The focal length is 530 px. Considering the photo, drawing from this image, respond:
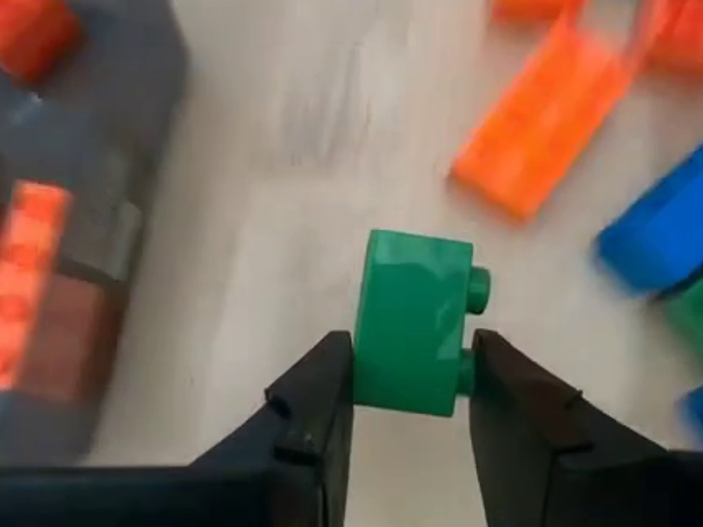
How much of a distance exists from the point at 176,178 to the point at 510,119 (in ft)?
0.393

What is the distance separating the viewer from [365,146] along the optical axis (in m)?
0.197

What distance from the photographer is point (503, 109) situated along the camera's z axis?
0.580 ft

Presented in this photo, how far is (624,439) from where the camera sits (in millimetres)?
62

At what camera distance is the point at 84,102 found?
19.9 cm

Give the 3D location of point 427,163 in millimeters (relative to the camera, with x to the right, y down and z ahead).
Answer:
(28, -37, 195)

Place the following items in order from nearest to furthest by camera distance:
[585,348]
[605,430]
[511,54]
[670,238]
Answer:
[605,430] < [670,238] < [585,348] < [511,54]

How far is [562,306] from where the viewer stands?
184 mm

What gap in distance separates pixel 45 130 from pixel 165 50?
0.195 ft

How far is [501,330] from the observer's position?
0.601 ft

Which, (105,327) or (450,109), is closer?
(105,327)

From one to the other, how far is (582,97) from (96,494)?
0.606ft

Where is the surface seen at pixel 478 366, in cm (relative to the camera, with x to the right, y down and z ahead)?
(2.2, 1.8, 9.0)

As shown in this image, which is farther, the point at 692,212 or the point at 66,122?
the point at 66,122

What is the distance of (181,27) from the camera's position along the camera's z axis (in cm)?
20.8

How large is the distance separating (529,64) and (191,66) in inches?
4.90

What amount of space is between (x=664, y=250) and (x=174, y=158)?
6.60 inches

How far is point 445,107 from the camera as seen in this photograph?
0.199 meters

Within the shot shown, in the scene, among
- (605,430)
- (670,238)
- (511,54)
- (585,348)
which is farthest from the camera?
(511,54)

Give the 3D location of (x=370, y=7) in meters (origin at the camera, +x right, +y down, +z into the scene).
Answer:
(0.007, -0.100, 0.207)

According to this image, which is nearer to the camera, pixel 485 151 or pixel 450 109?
pixel 485 151

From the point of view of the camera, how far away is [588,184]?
0.630 ft

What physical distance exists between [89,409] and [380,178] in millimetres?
125
